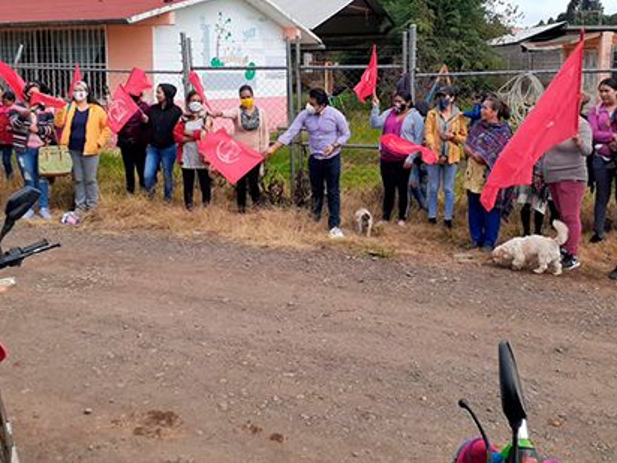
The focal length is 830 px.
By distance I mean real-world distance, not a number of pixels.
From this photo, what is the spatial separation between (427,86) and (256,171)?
6.97m

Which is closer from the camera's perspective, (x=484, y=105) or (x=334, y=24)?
(x=484, y=105)

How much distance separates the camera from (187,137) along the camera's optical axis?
10.3 m

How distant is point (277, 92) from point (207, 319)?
17.5 metres

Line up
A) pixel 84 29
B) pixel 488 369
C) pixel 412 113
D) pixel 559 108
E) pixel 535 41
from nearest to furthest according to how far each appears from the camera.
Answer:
1. pixel 488 369
2. pixel 559 108
3. pixel 412 113
4. pixel 84 29
5. pixel 535 41

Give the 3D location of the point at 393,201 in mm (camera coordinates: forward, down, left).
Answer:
(9907, -357, -1009)

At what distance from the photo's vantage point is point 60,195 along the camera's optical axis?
36.9 ft

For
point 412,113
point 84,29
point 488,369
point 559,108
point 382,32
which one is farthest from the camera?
point 382,32

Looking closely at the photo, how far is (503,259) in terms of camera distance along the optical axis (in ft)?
26.7

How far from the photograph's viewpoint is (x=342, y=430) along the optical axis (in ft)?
15.4

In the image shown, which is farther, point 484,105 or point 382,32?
point 382,32

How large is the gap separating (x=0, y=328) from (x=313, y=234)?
3952 millimetres

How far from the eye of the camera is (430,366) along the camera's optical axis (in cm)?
564

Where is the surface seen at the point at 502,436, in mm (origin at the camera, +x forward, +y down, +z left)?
(4683, 1155, -1092)

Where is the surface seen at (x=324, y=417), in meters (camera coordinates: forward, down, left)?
(4.86, 1.09, -0.09)

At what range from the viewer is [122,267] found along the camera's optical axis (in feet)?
26.9

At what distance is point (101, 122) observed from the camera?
1022cm

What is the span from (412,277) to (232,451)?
12.3 ft

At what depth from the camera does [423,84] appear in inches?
672

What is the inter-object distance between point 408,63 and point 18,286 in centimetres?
507

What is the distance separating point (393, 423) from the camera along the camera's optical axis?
4.80 metres

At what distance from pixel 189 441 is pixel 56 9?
18085 mm
